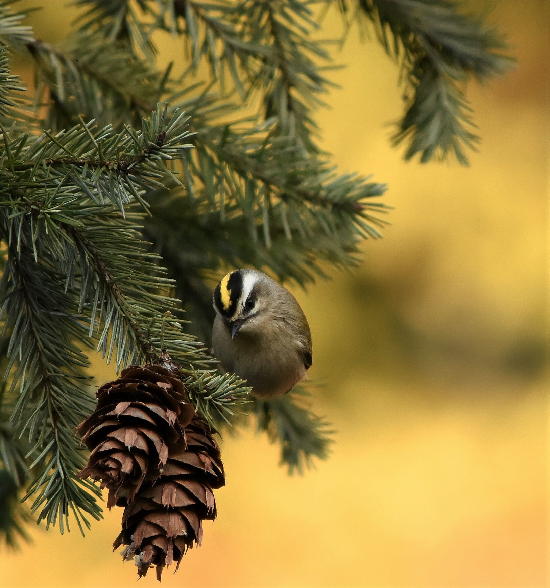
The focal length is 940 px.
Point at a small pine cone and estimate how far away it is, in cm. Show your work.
Location: (174, 503)
Edge pixels: (138, 572), (210, 430)
Size in pixels = √((210 - 138)² + (572 - 430)²) = 159 px
True size ≈ 6.0 cm
Depth = focal length × true size / size in pixels = 940 × 6.0 / 159 = 35.5 cm
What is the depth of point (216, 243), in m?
0.496
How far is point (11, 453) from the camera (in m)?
0.449
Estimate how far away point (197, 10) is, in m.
0.494
